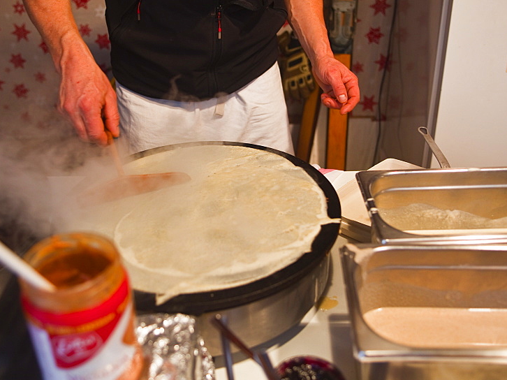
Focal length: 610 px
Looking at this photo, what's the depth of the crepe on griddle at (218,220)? roughly 0.986 m
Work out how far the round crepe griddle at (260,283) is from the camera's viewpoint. roughly 0.817 m
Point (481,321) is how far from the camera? roughly 0.896 m
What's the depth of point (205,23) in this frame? roughly 1.326 m
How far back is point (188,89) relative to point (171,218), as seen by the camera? roughly 0.429 m
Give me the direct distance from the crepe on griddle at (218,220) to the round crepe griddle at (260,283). roughly 0.192 m
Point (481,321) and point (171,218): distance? roughly 0.497 m
